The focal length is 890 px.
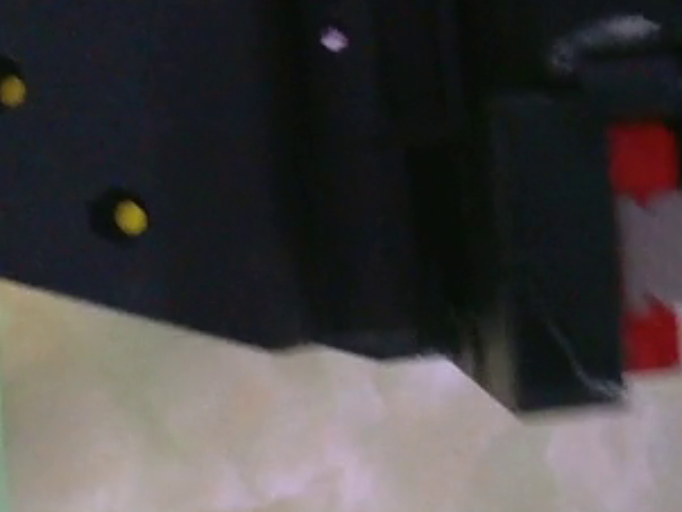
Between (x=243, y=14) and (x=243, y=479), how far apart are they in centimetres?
9.3

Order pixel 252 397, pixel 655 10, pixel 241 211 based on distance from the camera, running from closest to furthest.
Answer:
pixel 655 10, pixel 241 211, pixel 252 397

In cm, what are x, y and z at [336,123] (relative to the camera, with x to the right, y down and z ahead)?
(0.0, -1.3, 9.3)

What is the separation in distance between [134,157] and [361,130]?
0.023 metres

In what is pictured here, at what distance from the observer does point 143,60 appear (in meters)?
0.089

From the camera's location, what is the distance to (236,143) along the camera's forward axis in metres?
0.089

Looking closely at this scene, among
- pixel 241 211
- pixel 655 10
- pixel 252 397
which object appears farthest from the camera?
pixel 252 397

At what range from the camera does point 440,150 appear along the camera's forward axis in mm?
93

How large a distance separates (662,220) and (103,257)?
53 mm

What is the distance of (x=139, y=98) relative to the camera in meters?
0.089

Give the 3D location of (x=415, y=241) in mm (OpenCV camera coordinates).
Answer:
(8, -1, 93)

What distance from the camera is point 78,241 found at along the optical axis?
0.294ft

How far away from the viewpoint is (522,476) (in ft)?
0.700

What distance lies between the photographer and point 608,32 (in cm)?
6.5

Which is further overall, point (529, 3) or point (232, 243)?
point (232, 243)

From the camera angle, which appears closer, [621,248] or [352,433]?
[621,248]

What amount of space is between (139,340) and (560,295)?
95mm

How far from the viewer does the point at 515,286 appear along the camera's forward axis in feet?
0.218

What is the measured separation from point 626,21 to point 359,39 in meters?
0.034

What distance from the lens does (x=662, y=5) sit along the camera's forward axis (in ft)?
0.213

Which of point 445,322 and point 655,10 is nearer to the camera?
point 655,10

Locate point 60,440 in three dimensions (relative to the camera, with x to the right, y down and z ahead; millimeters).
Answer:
(-43, 28, 135)

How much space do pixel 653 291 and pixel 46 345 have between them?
0.097m
